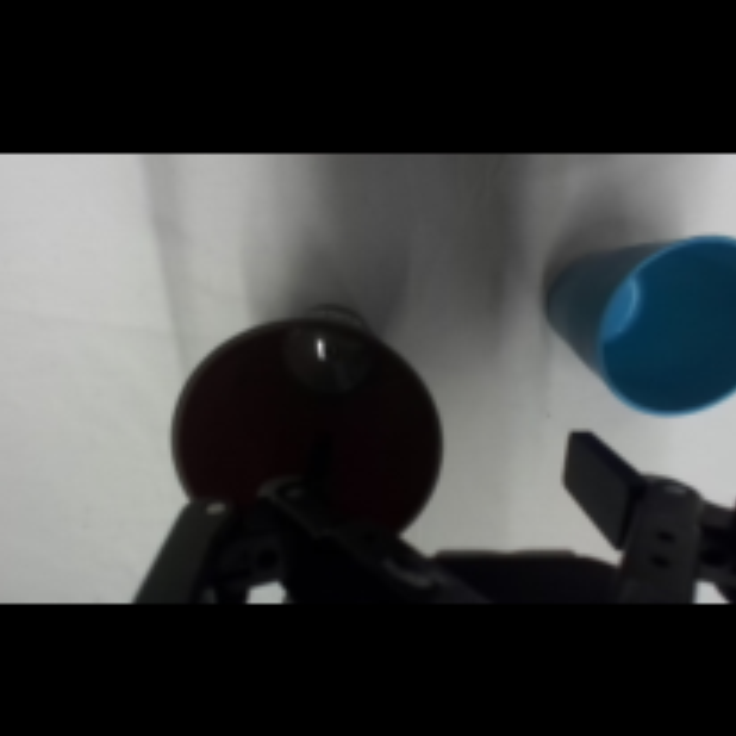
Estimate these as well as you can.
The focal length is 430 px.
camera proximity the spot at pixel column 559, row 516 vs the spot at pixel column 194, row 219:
spot at pixel column 194, row 219
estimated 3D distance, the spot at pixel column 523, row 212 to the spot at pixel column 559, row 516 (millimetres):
210
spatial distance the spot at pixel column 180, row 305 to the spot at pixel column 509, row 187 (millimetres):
202
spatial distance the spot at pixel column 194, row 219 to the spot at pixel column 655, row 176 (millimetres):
258
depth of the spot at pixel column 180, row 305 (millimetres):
263
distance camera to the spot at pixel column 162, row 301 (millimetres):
262
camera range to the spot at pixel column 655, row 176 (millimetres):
241
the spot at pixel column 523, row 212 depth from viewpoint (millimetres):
246
